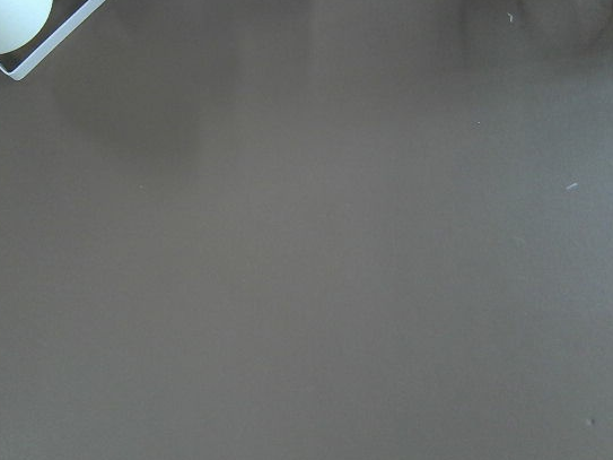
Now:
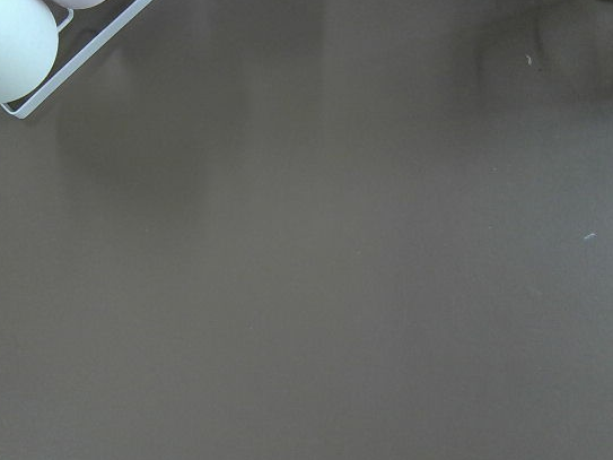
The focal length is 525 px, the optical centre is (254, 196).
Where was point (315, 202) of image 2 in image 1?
[305, 158]
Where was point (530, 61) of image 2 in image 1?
[511, 19]
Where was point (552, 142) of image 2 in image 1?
[535, 97]
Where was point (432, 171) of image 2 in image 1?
[419, 126]
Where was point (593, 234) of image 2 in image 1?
[576, 184]
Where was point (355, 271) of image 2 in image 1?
[345, 224]
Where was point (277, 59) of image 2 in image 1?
[266, 20]
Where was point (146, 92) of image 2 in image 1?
[138, 53]
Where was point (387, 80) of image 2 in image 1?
[374, 39]
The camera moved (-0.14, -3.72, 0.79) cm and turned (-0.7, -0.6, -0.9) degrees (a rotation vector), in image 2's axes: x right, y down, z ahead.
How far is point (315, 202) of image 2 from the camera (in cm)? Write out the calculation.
In image 1: (305, 158)
Lens distortion: small
Without the rotation = (305, 158) rotated by (0.7, 0.6, 0.9) degrees = (311, 152)
Parallax in y = 152 − 202 = -50 px
Pixels from centre = 152 − 196 = -44 px
Depth = (focal length × move down − pixels from centre × move ahead) / parallax = (525 × (-3.72) − (-44) × 0.79) / (-50) = (-1953 − (-34.76)) / (-50) = -1918.24 / (-50) = 38.4 cm
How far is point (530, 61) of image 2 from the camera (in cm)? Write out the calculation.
In image 1: (511, 19)
Lens distortion: small
Without the rotation = (511, 19) rotated by (0.7, 0.6, 0.9) degrees = (522, 15)
Parallax in y = 15 − 61 = -46 px
Pixels from centre = 15 − 196 = -181 px
Depth = (focal length × move down − pixels from centre × move ahead) / parallax = (525 × (-3.72) − (-181) × 0.79) / (-46) = (-1953 − (-142.99)) / (-46) = -1810.01 / (-46) = 39.3 cm
